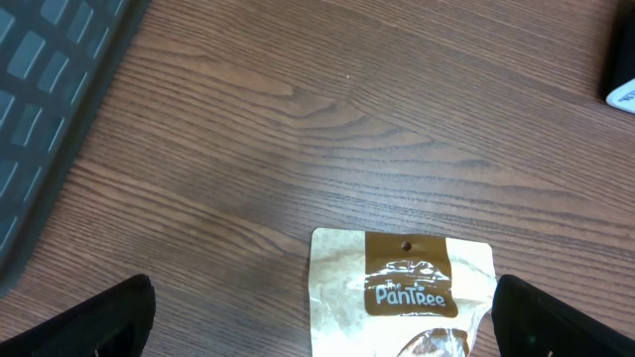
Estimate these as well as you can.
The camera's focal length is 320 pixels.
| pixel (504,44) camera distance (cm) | 30.1 |
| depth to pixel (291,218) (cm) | 27.0 |
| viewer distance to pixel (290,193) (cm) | 27.3 |
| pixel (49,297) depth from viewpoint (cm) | 25.2 |
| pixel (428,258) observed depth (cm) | 25.8 |
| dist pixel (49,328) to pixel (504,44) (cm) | 36.6 |
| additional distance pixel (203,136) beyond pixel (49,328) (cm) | 21.1 |
